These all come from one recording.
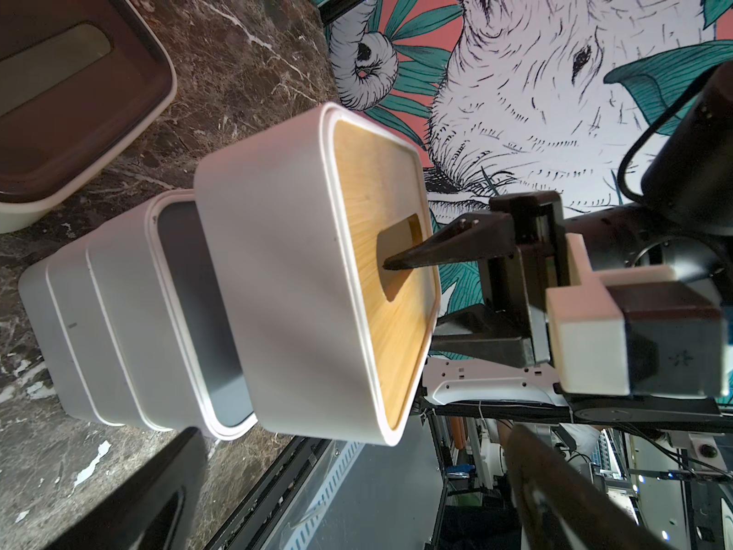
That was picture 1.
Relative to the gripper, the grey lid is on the left.
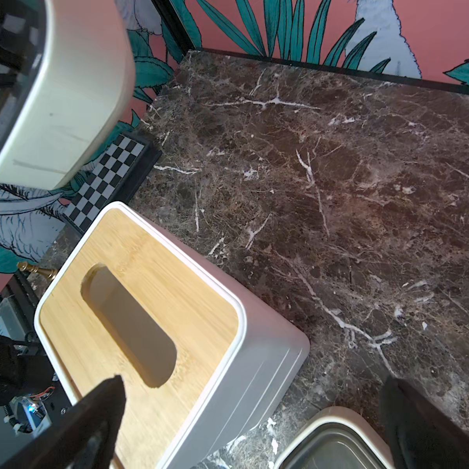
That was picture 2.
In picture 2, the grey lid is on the right.
